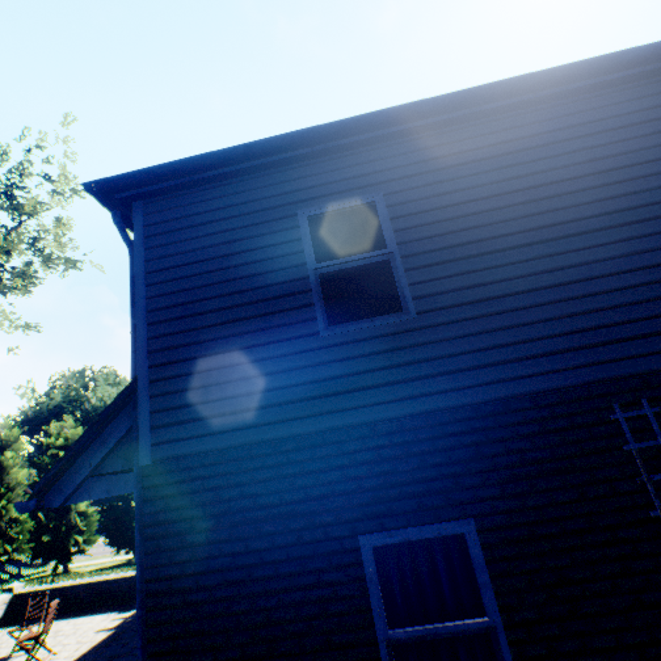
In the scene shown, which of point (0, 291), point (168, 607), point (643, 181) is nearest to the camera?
point (168, 607)

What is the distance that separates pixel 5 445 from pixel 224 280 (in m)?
37.4

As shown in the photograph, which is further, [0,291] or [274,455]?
[0,291]

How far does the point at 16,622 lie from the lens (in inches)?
516

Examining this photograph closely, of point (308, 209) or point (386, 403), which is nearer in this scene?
point (386, 403)

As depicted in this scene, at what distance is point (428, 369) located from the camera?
14.4 feet

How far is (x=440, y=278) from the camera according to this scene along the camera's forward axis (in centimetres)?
462

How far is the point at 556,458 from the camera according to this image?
4.10 meters

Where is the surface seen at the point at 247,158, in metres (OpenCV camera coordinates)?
(-1.01, -2.08, 4.83)

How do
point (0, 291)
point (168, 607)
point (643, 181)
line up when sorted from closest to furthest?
point (168, 607)
point (643, 181)
point (0, 291)

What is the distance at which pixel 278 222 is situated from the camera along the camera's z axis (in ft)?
16.3

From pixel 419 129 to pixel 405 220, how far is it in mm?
1213

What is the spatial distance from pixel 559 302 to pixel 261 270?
3.16m

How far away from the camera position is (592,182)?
4757 mm

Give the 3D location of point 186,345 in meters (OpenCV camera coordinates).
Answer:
(-1.63, 0.16, 4.65)

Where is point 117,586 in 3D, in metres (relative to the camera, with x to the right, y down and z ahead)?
(-6.71, 7.99, 13.33)

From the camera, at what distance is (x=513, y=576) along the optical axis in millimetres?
3900

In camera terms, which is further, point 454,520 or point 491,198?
point 491,198

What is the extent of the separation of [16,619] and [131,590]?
3906 mm

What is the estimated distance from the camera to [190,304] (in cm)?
477

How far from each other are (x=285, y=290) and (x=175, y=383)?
62.7 inches

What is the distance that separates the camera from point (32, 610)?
35.9 feet

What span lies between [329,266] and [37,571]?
3683cm
